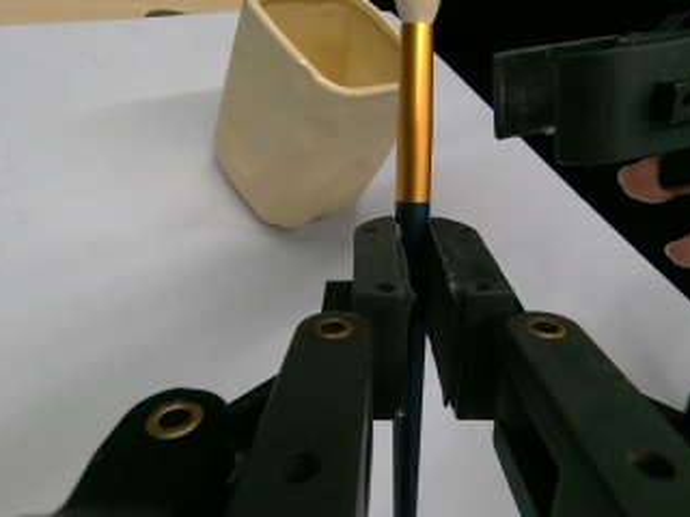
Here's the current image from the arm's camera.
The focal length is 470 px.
Could you estimate how far the point at (268,35) is from the camera? (in mm) Tell me briefly. -> It's roughly 216 mm from the lens.
Could you estimate how far the point at (408,190) is from the camera? (in mm) Tell me briefly. -> It's roughly 92 mm from the lens.
Could you estimate how far the point at (637,485) is from the camera? (in mm) Tell me briefly. -> It's roughly 43 mm from the lens.
Could you estimate how far the point at (382,126) is from the camera? (in mm) Tell me briefly. -> It's roughly 244 mm from the lens.
Could you estimate how far the point at (281,78) is from the camera? (in mm) Tell me briefly. -> It's roughly 220 mm from the lens.
